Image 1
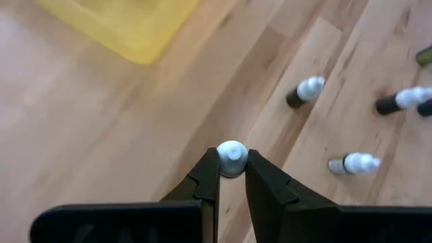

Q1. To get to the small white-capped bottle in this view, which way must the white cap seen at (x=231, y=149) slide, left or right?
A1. Right

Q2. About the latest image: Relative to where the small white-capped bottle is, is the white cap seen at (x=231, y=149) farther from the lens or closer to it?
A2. Closer

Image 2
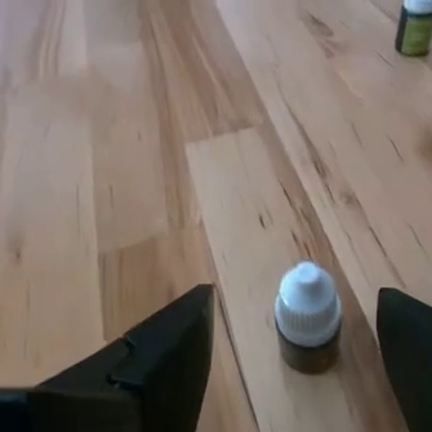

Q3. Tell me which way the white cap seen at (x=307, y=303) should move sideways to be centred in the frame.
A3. Left

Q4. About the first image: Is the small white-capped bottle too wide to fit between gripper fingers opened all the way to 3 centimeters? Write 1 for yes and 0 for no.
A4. 0

